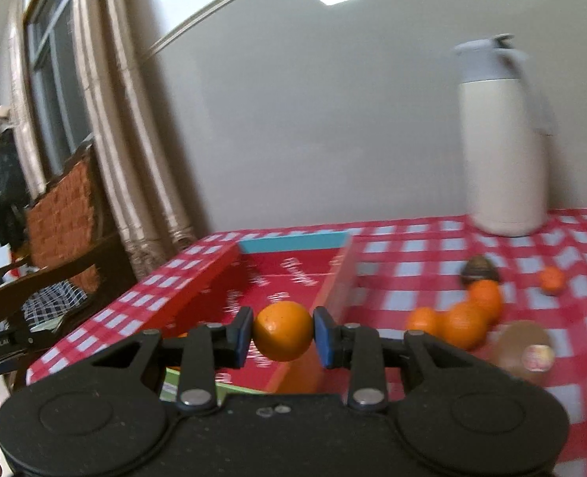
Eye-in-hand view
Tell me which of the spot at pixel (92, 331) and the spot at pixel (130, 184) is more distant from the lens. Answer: the spot at pixel (130, 184)
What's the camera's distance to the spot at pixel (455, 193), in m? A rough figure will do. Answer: about 0.44 m
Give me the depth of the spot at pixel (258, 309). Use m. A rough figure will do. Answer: about 0.33 m
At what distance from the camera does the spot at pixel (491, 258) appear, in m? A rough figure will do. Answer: about 0.27 m
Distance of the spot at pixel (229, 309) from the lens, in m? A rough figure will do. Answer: about 0.34 m
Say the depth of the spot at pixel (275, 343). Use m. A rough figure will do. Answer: about 0.11 m
